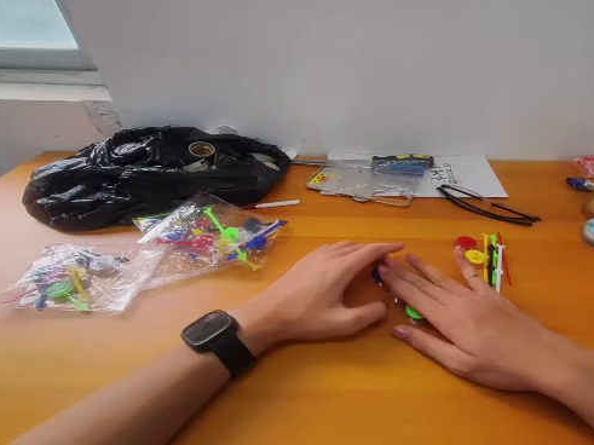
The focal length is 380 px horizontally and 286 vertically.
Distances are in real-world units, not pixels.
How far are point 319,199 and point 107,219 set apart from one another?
27.4 cm

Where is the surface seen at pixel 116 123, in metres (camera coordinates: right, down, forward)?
(-0.295, -0.220, 0.653)

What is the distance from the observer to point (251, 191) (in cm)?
54.4

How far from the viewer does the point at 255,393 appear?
0.35m

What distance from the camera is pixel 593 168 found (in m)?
0.55

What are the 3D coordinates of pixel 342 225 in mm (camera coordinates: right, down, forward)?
(62, 5, 514)

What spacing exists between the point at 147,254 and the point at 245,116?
31.8cm

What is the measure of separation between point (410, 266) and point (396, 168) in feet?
0.79

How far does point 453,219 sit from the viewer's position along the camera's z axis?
0.50 m

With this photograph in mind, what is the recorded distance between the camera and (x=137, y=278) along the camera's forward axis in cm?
46.5

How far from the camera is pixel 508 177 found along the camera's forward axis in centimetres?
56.6

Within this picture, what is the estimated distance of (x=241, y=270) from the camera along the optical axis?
0.46 meters

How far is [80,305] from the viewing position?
1.474 ft

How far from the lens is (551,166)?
57.1 cm

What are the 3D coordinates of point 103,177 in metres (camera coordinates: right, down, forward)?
(-0.249, -0.082, 0.540)

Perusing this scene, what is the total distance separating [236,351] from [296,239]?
0.19 metres
